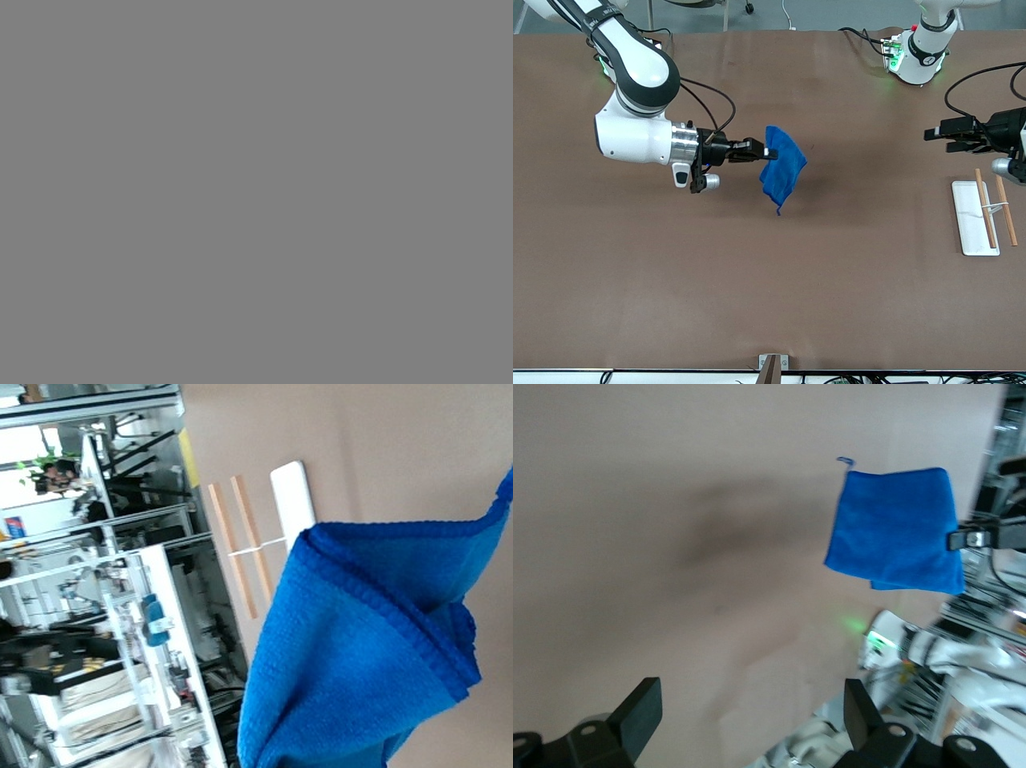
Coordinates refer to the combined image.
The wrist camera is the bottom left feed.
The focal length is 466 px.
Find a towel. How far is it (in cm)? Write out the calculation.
Pixel: (365, 679)
Edges: (274, 597), (474, 652)
Size in pixels = sqrt((474 - 274)**2 + (652 - 597)**2) = 207 px
True size ~ 6.0 cm
Depth = focal length * true size / size in pixels = 466 * 6.0 / 207 = 13.5 cm
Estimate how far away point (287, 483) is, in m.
0.818
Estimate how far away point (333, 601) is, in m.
0.127
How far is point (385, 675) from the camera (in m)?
0.133
